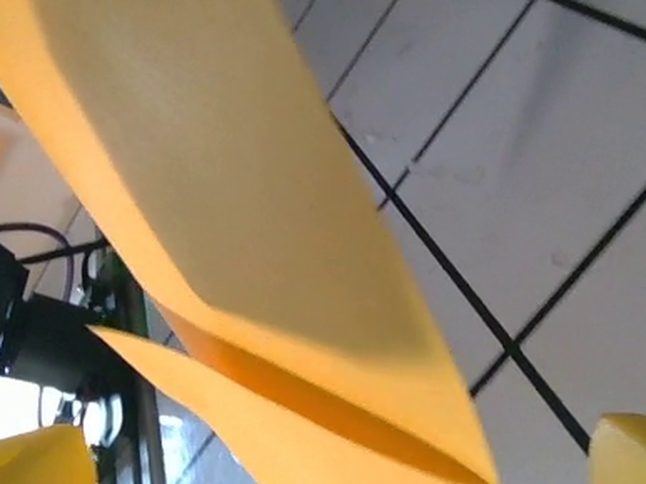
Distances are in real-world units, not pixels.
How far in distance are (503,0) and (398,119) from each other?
6.8cm

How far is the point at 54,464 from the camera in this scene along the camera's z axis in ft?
0.268

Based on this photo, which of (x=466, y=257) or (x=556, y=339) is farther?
(x=466, y=257)

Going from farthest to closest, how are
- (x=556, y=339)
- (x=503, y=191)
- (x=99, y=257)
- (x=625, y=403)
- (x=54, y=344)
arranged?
(x=99, y=257) → (x=54, y=344) → (x=503, y=191) → (x=556, y=339) → (x=625, y=403)

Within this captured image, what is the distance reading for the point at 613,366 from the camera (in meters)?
0.177

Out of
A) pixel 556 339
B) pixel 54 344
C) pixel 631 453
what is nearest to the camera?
pixel 631 453

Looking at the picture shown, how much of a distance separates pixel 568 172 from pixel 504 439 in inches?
3.37

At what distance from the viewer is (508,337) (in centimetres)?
20.8

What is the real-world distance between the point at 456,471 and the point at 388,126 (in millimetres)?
217

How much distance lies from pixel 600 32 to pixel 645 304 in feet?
0.324

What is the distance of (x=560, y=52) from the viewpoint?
23.2 cm

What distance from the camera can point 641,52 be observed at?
204 mm

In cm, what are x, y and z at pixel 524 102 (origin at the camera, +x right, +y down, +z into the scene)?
(7.4, -5.1, 23.8)

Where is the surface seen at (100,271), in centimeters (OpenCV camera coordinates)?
(-18.6, 2.4, 55.4)

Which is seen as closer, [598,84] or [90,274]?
[598,84]

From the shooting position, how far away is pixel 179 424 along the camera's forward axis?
363 millimetres

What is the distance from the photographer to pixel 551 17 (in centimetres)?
24.2

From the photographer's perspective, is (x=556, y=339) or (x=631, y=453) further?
(x=556, y=339)

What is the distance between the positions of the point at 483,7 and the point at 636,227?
0.443ft

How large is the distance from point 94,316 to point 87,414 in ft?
0.225

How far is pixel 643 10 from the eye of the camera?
209mm

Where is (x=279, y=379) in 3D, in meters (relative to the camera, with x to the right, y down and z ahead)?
(-0.007, 0.022, 0.107)

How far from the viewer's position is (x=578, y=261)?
197mm
